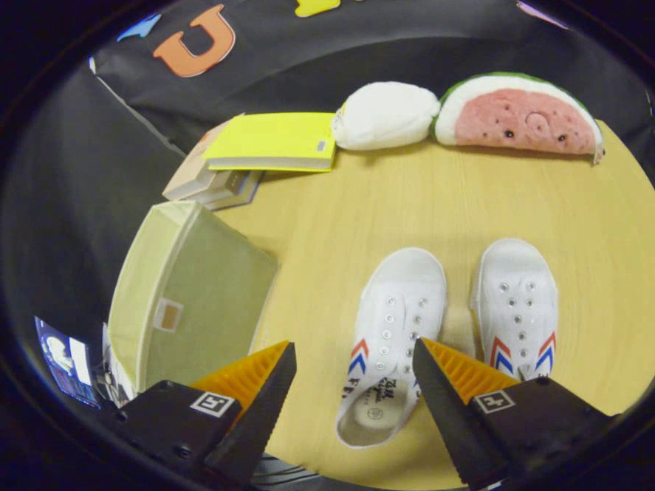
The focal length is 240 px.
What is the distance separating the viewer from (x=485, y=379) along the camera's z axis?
7.5cm

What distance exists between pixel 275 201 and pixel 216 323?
27.5 cm

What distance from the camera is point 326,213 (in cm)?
37.3

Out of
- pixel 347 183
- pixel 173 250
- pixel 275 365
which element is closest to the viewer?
pixel 275 365

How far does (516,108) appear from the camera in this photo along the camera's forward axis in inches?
7.24

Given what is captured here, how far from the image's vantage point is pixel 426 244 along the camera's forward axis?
27.3cm

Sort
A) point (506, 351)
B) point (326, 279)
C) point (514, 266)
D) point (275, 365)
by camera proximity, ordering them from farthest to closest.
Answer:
point (326, 279) > point (514, 266) > point (506, 351) > point (275, 365)

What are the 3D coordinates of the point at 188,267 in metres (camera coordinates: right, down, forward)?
(-0.160, 0.027, 0.238)

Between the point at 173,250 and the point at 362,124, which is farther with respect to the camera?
the point at 362,124

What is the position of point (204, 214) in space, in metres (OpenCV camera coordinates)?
(-0.144, -0.042, 0.249)

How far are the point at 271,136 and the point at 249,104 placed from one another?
29.9 centimetres

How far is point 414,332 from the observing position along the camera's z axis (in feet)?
0.635

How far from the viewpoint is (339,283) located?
0.298 m

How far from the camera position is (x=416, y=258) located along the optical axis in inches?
9.55

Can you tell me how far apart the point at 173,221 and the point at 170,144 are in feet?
2.231

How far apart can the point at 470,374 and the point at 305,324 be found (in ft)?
0.753

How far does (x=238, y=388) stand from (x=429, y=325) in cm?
17.6

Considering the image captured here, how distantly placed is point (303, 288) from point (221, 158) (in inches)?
12.77

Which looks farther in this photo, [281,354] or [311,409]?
[311,409]

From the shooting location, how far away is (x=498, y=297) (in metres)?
0.166

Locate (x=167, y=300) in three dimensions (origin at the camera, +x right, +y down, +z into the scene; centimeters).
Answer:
(-17.9, 6.6, 21.2)

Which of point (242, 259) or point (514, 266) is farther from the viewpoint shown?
point (242, 259)

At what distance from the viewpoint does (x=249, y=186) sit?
482mm
